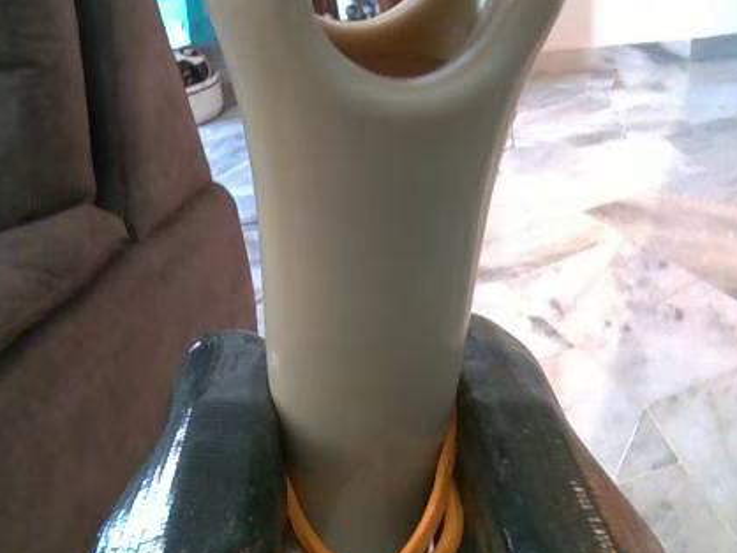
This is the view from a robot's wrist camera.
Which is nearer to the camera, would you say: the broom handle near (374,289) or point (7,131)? broom handle near (374,289)
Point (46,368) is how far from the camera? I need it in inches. 31.0
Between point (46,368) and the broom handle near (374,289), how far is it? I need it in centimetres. 81.8
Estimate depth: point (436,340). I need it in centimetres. 6.9
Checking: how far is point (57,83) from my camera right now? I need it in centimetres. 82.5
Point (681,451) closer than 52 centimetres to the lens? No
